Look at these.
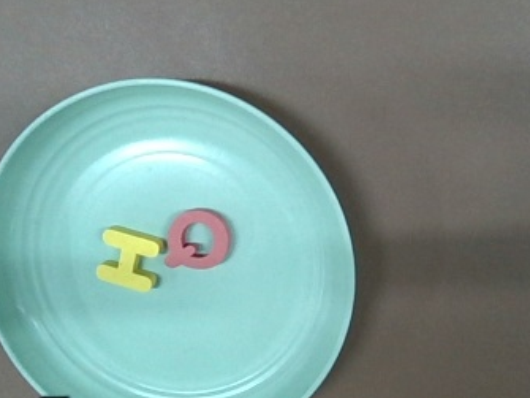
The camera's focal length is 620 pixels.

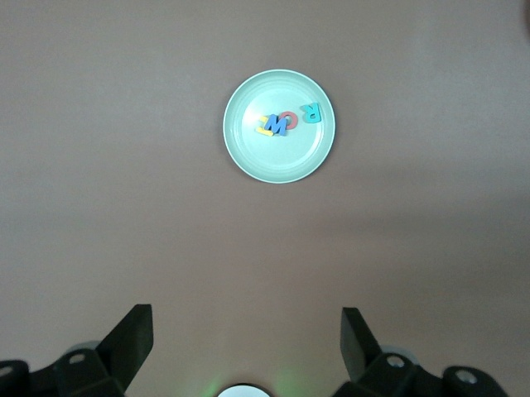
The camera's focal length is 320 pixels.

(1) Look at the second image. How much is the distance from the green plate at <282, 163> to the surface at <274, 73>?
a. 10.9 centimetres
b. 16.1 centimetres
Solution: b.
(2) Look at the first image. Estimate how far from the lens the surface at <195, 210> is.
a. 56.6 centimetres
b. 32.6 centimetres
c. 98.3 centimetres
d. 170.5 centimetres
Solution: b.
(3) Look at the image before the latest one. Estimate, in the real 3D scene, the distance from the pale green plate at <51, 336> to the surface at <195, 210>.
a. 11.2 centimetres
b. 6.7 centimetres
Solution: a.
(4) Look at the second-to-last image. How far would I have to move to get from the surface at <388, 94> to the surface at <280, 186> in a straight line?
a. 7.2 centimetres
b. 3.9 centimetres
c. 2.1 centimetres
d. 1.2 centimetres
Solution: a.
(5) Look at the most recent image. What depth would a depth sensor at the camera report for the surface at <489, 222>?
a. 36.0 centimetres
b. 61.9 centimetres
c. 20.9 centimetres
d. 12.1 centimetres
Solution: b.
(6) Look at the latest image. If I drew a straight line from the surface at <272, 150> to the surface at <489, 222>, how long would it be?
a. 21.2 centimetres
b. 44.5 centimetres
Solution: b.
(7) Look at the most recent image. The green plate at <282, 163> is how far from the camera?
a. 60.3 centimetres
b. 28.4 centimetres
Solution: a.
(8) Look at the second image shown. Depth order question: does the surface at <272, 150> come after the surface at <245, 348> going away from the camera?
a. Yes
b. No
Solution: b.
